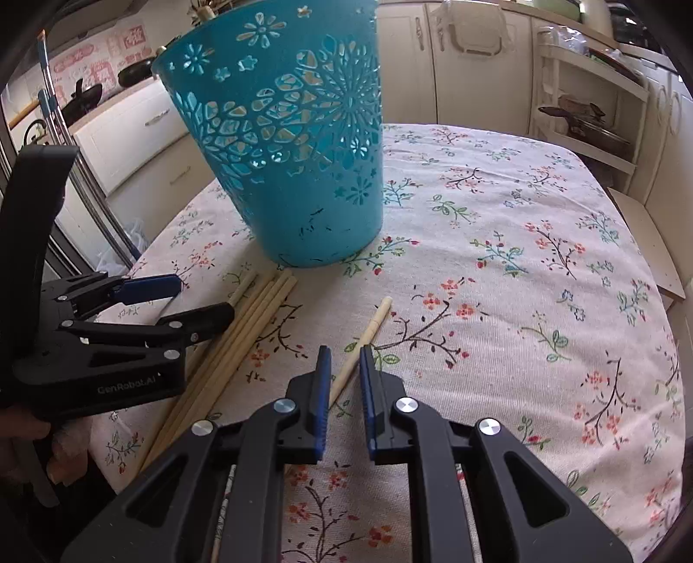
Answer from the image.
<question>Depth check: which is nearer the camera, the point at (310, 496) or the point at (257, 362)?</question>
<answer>Going with the point at (310, 496).</answer>
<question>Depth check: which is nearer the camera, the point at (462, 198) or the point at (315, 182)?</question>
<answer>Going with the point at (315, 182).</answer>
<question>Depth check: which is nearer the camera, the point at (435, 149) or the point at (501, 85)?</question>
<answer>Going with the point at (435, 149).</answer>
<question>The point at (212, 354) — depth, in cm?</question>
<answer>The camera is 14.4 cm from the point at (212, 354).</answer>
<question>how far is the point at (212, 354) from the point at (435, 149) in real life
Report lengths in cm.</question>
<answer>Estimated: 29.6 cm.</answer>
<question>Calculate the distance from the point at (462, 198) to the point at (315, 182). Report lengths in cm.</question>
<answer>roughly 13.3 cm</answer>
